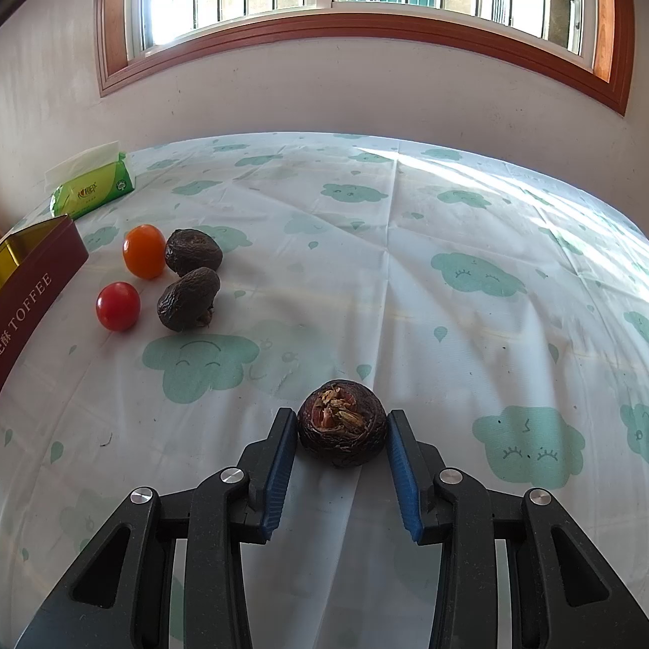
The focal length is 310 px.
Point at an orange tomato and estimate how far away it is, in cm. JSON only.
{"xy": [142, 251], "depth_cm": 17.2}
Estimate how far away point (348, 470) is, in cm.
11.5
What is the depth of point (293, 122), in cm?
62.2
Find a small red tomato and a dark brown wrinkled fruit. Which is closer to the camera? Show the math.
Small red tomato: at (117, 300), depth ≈ 14.6 cm
Dark brown wrinkled fruit: at (342, 424), depth ≈ 10.7 cm
Depths: 10.7 < 14.6
Answer: dark brown wrinkled fruit
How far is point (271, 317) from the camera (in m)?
0.17
